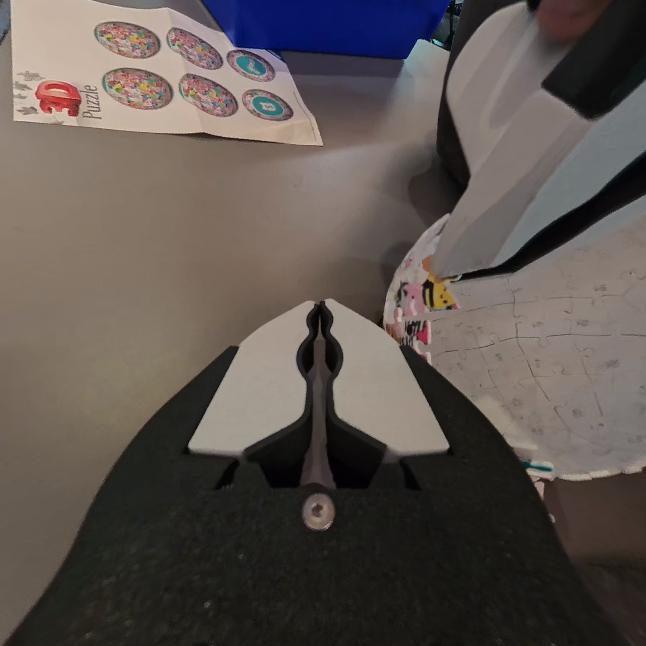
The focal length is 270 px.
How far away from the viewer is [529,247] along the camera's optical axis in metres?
0.085

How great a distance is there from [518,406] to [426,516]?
0.124m

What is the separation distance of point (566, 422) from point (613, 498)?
16.1 centimetres

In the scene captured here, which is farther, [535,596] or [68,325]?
[68,325]

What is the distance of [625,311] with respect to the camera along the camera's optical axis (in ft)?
0.417

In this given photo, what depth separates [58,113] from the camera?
0.175 meters

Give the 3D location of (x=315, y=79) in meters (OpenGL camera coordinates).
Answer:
(-0.008, 0.260, -0.290)

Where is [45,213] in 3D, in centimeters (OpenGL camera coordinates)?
(-15.3, 6.0, -14.9)

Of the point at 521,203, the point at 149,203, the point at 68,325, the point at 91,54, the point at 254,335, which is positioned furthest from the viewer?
the point at 91,54

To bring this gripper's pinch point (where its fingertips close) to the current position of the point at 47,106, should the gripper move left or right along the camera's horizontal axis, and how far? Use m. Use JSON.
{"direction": "left", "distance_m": 0.175}

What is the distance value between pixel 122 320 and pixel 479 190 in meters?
0.165

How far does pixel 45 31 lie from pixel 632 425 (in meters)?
0.419

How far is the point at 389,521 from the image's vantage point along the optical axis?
48 mm

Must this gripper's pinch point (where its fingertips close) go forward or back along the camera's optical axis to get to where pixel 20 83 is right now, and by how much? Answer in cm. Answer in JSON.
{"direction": "forward", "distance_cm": 3.0}

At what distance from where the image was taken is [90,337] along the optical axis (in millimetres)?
134

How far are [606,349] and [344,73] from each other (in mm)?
373

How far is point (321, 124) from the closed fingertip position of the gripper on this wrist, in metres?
0.219

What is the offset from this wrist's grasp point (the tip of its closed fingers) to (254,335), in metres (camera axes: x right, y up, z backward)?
(-0.024, -0.014, 0.042)

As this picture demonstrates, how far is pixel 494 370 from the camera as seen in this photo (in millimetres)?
163

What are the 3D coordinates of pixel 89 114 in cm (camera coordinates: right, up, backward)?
(-15.7, 14.0, -18.2)

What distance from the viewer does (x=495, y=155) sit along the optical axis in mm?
67

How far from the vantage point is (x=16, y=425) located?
4.46 inches

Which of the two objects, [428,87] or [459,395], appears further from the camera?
[428,87]

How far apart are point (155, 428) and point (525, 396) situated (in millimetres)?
167

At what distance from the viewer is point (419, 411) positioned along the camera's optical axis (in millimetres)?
72

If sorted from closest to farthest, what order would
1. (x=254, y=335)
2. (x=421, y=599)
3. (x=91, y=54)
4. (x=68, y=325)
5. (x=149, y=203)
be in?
(x=421, y=599) → (x=254, y=335) → (x=68, y=325) → (x=149, y=203) → (x=91, y=54)

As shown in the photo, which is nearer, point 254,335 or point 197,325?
point 254,335
